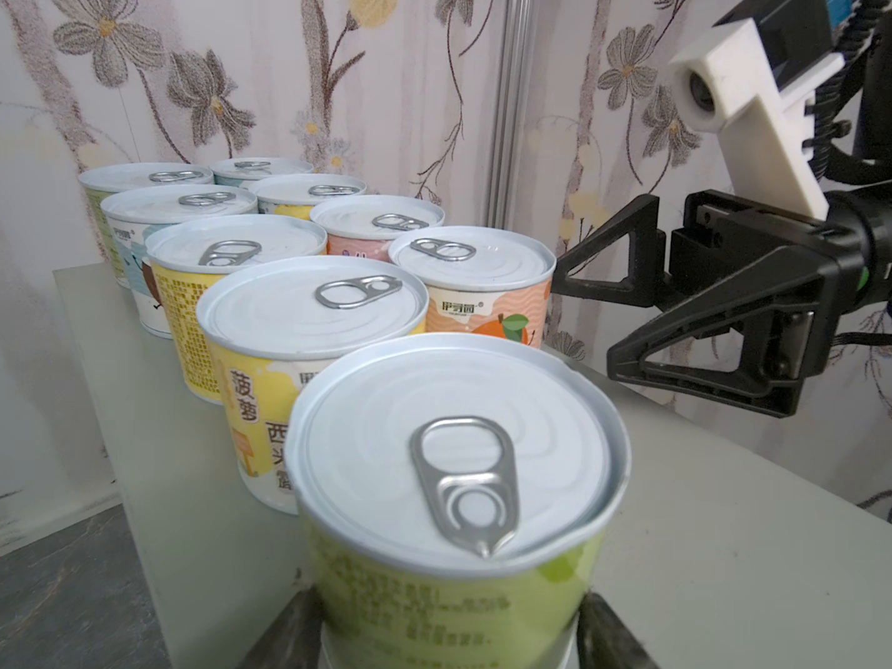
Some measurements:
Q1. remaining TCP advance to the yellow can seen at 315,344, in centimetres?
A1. Roughly 5.0 centimetres ahead of the tips.

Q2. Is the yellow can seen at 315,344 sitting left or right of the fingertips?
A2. Left for the yellow can seen at 315,344.

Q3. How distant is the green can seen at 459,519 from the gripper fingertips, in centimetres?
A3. My estimate: 3.6 centimetres.

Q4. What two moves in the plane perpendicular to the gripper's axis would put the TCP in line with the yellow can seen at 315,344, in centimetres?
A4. Move 3.7 centimetres to the left and 4.0 centimetres up.

